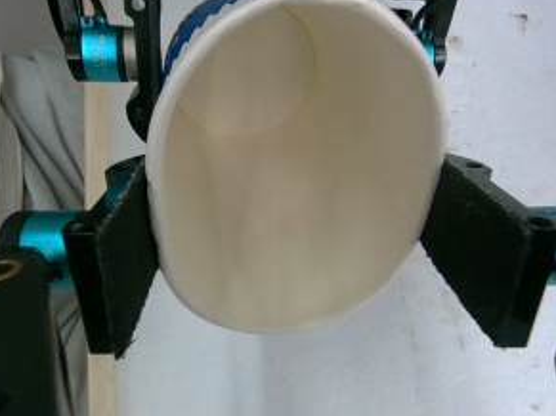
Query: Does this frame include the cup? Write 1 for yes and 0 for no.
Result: 1
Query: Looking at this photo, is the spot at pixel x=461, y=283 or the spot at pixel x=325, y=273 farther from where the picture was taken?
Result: spot at pixel x=325, y=273
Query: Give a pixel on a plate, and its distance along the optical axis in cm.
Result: No plate in this image.
